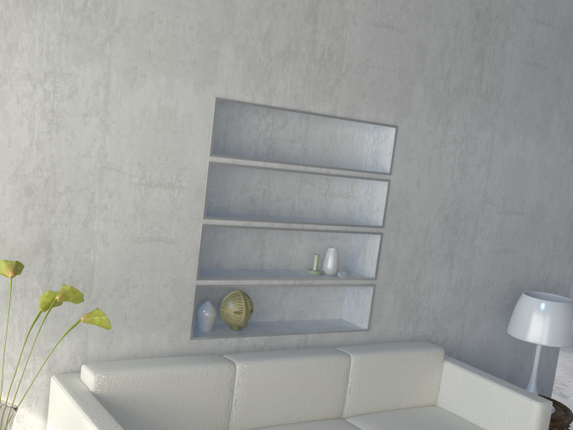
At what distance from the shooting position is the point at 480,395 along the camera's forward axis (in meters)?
3.36

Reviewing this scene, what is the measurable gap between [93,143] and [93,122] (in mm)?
73

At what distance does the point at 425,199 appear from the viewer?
3659mm

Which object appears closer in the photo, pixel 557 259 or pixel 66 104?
pixel 66 104

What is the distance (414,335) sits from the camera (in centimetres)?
376

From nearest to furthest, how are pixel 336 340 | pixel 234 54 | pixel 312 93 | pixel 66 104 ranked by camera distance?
pixel 66 104 → pixel 234 54 → pixel 312 93 → pixel 336 340

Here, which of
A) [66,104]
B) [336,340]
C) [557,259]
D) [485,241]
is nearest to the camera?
[66,104]

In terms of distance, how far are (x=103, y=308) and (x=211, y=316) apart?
506mm

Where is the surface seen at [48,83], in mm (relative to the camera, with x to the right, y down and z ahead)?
(-815, -449, 2686)

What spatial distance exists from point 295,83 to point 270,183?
1.63 feet

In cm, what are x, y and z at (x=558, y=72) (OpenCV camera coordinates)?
(147, -77, 401)

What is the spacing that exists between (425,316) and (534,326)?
0.54 metres

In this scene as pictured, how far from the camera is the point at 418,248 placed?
369 cm

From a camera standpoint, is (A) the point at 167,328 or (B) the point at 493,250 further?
(B) the point at 493,250

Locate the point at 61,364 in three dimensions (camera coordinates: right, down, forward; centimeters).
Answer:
(-84, 56, 285)

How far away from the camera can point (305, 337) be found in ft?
11.2

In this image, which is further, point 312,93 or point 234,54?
point 312,93

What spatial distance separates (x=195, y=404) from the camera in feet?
9.49

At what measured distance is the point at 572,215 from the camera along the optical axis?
426 cm

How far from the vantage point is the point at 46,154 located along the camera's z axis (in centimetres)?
271

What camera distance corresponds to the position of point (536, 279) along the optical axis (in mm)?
4190

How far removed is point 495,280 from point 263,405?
1.61 metres

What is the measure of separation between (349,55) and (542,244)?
5.53 feet
